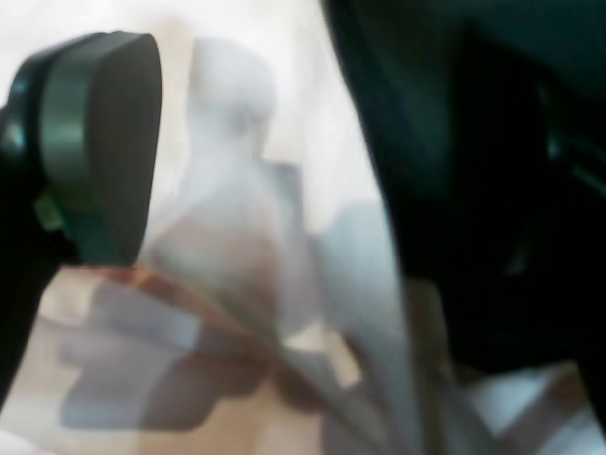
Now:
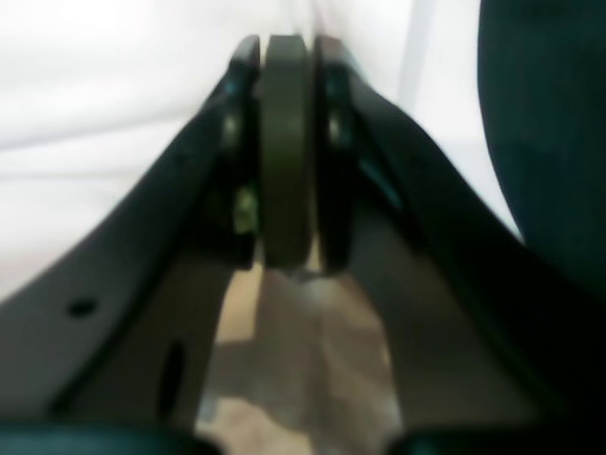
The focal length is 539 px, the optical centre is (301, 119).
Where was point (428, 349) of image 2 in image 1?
on the gripper
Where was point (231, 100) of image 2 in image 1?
on the gripper
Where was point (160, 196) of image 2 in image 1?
on the gripper
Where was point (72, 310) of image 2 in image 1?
on the gripper
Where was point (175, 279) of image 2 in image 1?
on the gripper
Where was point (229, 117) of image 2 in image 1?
on the gripper
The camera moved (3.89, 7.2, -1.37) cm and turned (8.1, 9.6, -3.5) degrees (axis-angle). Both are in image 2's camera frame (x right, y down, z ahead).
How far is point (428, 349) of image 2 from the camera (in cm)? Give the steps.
Match in image 1: it moves with the camera, so can't triangulate
Depth: about 6.9 cm
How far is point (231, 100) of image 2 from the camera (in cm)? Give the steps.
Match in image 1: it moves with the camera, so can't triangulate
Depth: about 9.3 cm
